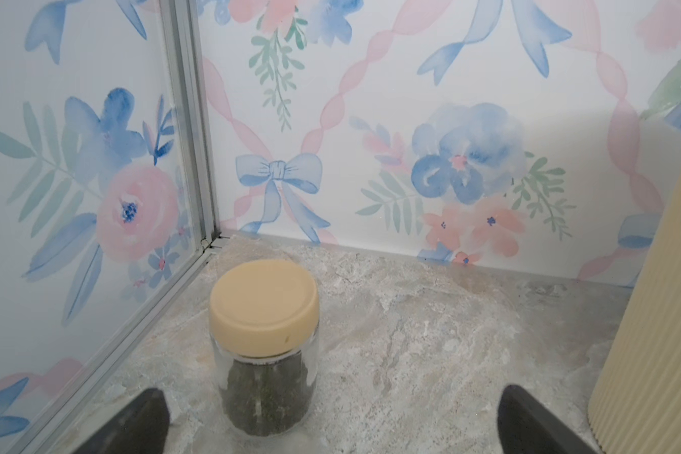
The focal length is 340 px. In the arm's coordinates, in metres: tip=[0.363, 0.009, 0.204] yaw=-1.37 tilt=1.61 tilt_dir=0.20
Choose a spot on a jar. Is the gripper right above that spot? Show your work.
Jar: at (263, 310)
Going straight down, the gripper lands: below the picture
Error right in the picture ≈ -0.044 m
Error up in the picture ≈ 0.124 m
Picture right, in the arm's axes = (cos(yaw), sin(yaw)) = (cos(-1.37), sin(-1.37)) = (0.199, -0.980)
Picture up, in the arm's axes = (-sin(yaw), cos(yaw)) = (0.980, 0.199)
Move = error right × picture right + error up × picture up = -0.044 × (0.199, -0.980) + 0.124 × (0.980, 0.199) = (0.113, 0.068) m
New position = tip + move = (0.363, 0.009) + (0.113, 0.068) = (0.476, 0.077) m
Length of the move = √(0.113² + 0.068²) = 0.132 m
Lined up (within 0.02 m)? 0.132 ≥ 0.02, so no
